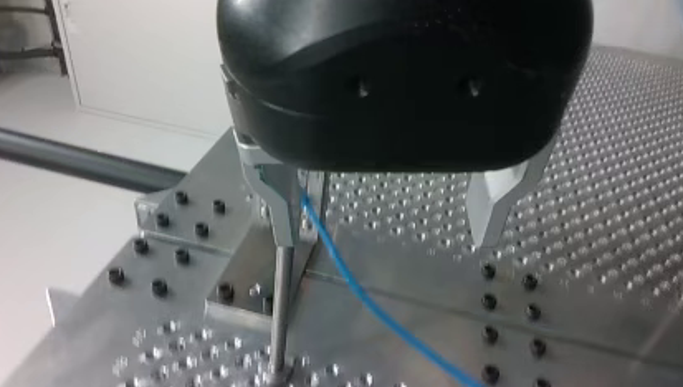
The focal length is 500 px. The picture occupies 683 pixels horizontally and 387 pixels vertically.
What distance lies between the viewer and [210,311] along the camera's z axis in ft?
1.030

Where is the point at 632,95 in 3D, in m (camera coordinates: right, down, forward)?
(0.408, -0.138, 0.706)

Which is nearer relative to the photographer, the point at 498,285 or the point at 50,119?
the point at 498,285

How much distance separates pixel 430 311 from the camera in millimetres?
336

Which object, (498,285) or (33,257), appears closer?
(498,285)

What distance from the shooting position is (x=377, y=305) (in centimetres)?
33.1

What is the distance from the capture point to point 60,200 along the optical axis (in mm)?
1484

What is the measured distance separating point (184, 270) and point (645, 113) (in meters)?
0.617

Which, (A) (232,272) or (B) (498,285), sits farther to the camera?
(B) (498,285)

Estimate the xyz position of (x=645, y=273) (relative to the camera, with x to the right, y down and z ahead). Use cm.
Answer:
(24.0, 6.3, 39.5)

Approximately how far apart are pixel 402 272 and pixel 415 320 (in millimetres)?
43

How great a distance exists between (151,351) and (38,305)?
3.668 ft

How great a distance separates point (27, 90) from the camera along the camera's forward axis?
1.935 meters

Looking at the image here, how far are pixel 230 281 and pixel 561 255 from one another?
0.259 meters

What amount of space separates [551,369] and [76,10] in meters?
1.784

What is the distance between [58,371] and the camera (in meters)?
0.271

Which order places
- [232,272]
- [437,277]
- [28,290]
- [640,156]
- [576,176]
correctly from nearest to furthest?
1. [232,272]
2. [437,277]
3. [576,176]
4. [640,156]
5. [28,290]

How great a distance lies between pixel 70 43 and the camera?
1.705 metres

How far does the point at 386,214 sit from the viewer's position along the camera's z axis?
1.367ft

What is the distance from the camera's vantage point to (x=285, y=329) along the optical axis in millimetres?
261

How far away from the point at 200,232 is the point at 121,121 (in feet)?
5.419

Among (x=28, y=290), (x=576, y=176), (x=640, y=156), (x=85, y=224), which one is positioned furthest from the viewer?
(x=85, y=224)

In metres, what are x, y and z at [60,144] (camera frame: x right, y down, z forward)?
(-0.269, -0.047, 0.487)
